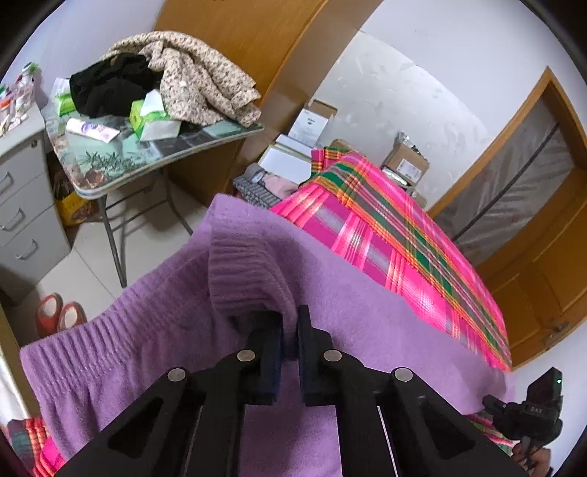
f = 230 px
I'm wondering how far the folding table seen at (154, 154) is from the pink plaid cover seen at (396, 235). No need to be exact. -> approximately 48 centimetres
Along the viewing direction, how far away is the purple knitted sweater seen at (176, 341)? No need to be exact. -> approximately 11 centimetres
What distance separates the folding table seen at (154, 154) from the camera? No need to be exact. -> approximately 36 centimetres
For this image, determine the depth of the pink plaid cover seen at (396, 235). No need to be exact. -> approximately 34 centimetres
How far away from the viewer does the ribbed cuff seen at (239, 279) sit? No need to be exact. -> approximately 12 centimetres
